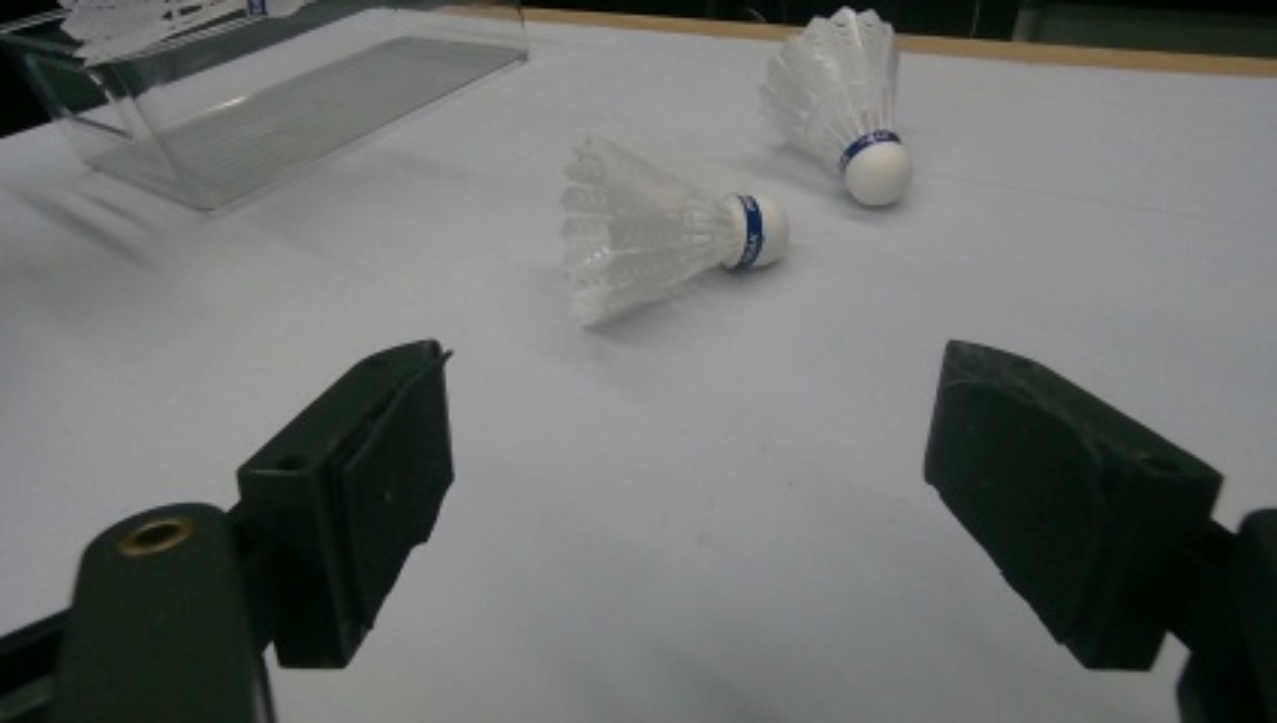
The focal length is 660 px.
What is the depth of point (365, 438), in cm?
7.2
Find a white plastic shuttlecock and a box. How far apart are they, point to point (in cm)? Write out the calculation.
White plastic shuttlecock: at (826, 91), depth ≈ 26.9 cm
Box: at (206, 112), depth ≈ 30.6 cm
Offset across the image ≈ 28.1 cm
Depth offset = 30.6 − 26.9 = 3.7 cm
Straight-line distance = √(offset across the image² + depth offset²) = √(28.1² + 3.7²) = 28.3 cm
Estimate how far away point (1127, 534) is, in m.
0.065
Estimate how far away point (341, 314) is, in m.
0.250
